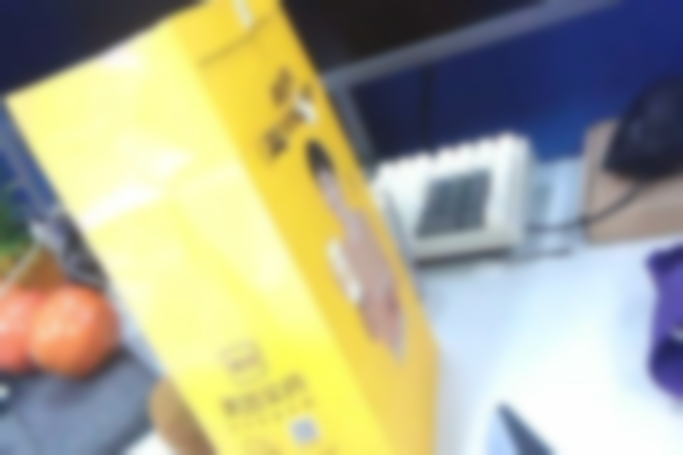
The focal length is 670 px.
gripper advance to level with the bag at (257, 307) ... 0.171 metres.
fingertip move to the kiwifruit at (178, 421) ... Left: 0.072 metres, then down: 0.305 metres, then forward: 0.227 metres.
